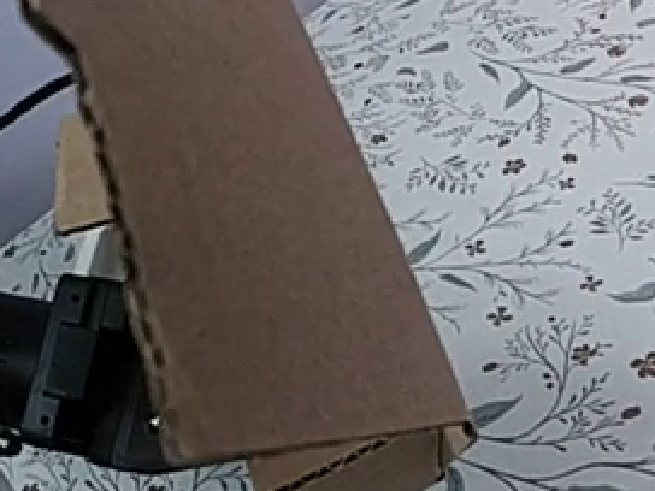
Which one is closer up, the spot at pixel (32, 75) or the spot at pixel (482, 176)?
The spot at pixel (482, 176).
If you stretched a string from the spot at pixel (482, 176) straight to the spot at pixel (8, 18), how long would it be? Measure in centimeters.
47.3 centimetres.
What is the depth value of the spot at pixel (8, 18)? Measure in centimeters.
72.0 centimetres.
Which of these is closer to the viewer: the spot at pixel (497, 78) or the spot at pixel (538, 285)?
The spot at pixel (538, 285).
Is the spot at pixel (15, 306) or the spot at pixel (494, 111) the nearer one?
The spot at pixel (15, 306).
